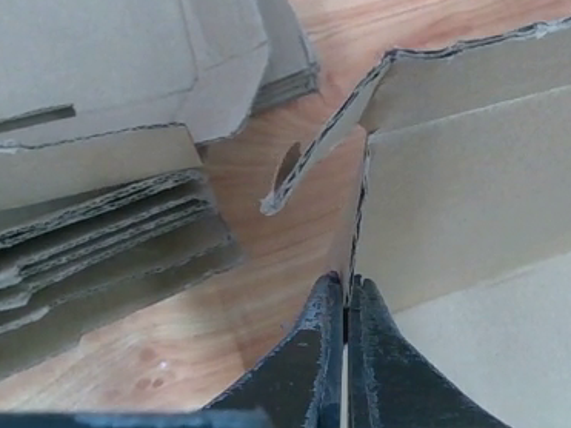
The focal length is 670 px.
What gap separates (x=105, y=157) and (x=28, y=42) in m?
0.069

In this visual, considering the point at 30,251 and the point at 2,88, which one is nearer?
the point at 30,251

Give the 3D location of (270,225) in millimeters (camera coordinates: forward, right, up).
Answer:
(276, -6, -5)

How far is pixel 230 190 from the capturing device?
10.83 inches

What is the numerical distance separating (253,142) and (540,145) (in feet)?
0.470

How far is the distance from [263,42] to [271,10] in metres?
0.051

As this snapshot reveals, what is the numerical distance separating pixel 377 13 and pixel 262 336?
0.151 meters

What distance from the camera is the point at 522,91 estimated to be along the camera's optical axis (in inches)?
5.00

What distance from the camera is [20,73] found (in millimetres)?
220

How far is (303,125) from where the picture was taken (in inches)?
11.18

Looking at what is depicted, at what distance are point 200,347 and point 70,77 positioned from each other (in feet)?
0.365

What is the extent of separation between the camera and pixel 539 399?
0.905ft

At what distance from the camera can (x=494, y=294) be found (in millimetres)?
280

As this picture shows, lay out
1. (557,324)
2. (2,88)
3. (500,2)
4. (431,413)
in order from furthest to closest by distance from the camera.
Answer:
(500,2) > (557,324) > (2,88) > (431,413)

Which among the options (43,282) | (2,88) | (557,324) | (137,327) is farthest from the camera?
(557,324)

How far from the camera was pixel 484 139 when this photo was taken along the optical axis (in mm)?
143

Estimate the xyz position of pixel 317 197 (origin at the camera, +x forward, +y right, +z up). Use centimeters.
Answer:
(28.0, 1.4, 0.7)

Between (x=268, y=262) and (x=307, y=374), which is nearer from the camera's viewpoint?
(x=307, y=374)

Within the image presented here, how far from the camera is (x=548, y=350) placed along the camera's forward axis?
11.02 inches

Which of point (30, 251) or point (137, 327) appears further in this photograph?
point (137, 327)

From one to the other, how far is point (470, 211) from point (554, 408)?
136 millimetres

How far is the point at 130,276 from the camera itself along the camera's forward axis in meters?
0.212

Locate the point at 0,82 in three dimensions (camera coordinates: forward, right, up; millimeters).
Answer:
(220, -89, 42)
